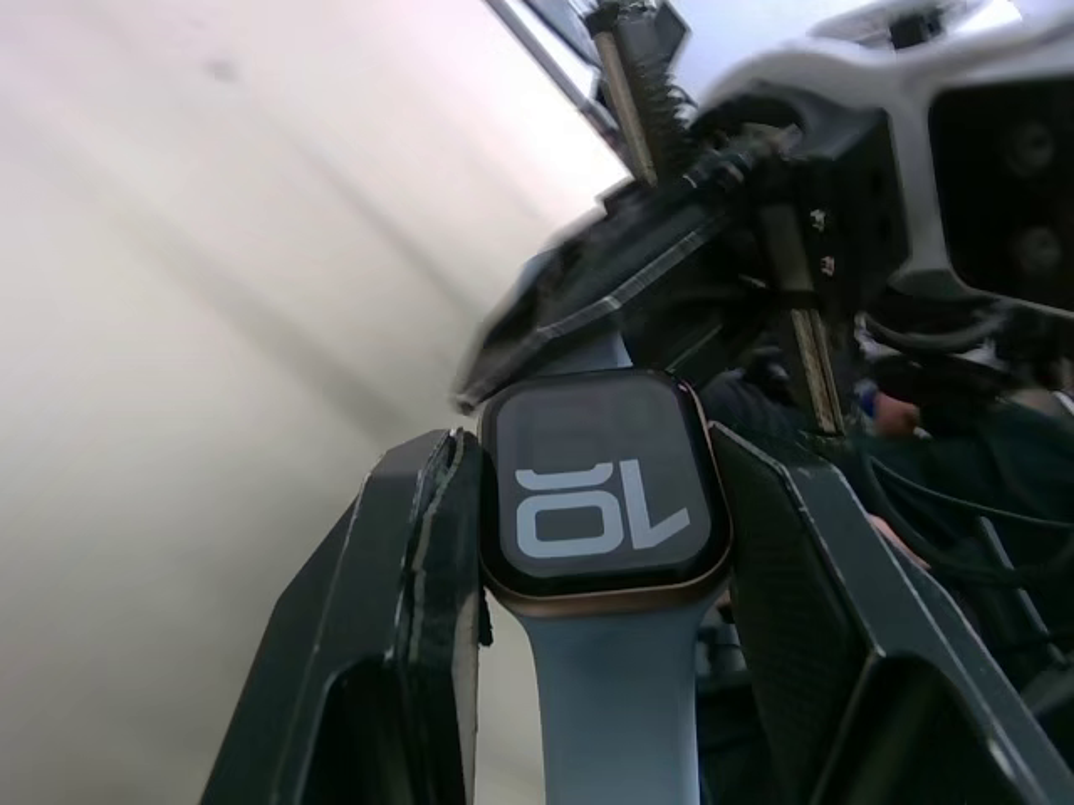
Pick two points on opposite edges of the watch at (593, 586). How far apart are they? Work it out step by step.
True size ≈ 2.9 cm
Edges: (489, 586), (722, 586)
Apparent size = 722 − 489 = 233 px
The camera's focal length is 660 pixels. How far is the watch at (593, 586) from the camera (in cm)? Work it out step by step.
Depth = focal length × true size / apparent size = 660 × 2.9 / 233 = 8.2 cm
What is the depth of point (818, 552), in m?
0.06
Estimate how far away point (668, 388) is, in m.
0.10
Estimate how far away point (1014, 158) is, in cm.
10.7
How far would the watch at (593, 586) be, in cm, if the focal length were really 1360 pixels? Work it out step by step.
Depth = focal length × true size / apparent size = 1360 × 2.9 / 233 = 16.9 cm
